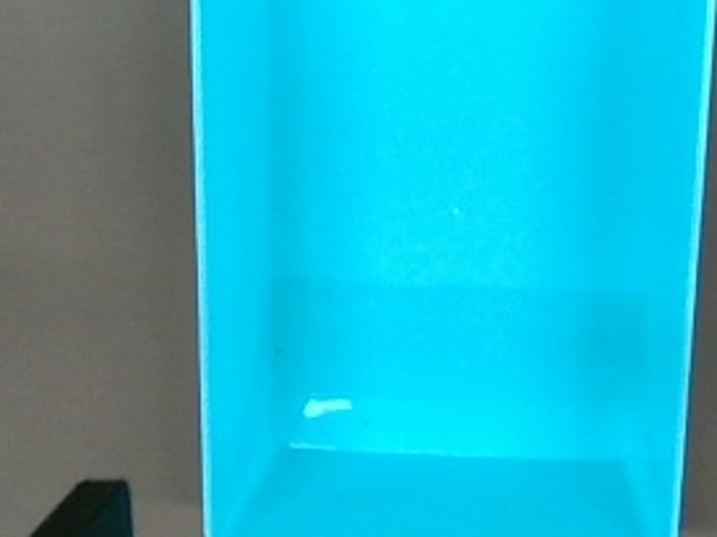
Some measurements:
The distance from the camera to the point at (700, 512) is 609mm.
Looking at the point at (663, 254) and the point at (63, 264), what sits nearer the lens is the point at (663, 254).
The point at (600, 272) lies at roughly 574mm from the camera.
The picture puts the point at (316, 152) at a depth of 580mm.
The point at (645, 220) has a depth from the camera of 560mm.
